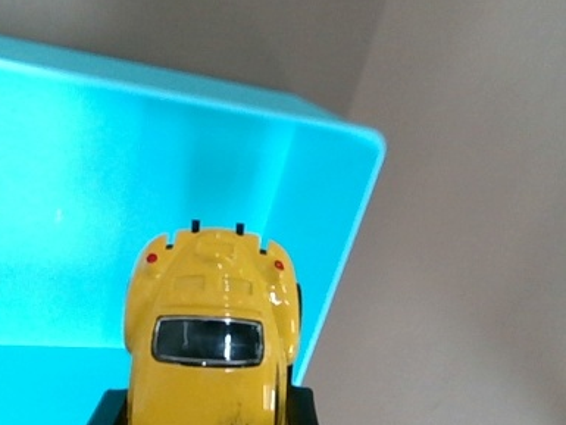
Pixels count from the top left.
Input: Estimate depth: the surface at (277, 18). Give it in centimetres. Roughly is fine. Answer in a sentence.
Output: The distance from the camera to the surface at (277, 18) is 37 centimeters.
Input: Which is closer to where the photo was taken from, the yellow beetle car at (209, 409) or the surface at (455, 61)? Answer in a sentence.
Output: Between the yellow beetle car at (209, 409) and the surface at (455, 61), the one closer to the camera is the yellow beetle car at (209, 409).
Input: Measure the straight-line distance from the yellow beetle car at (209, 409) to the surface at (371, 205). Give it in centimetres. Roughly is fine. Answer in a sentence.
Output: In the real scene, the yellow beetle car at (209, 409) and the surface at (371, 205) are separated by 35 centimeters, point to point.
